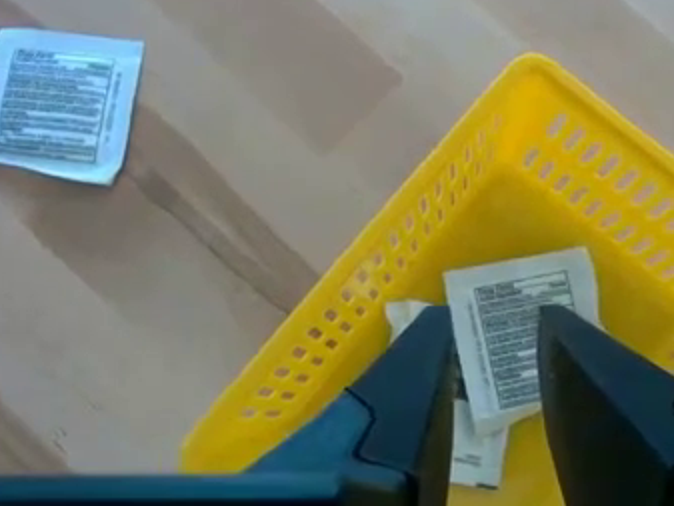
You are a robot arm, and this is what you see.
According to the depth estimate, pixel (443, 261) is 23.0 centimetres from the camera.
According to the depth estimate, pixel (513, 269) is 21.7 centimetres from the camera.
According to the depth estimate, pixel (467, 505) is 21.7 centimetres from the camera.
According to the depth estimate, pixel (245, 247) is 23.9 centimetres from the camera.
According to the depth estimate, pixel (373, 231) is 17.7 centimetres from the camera.
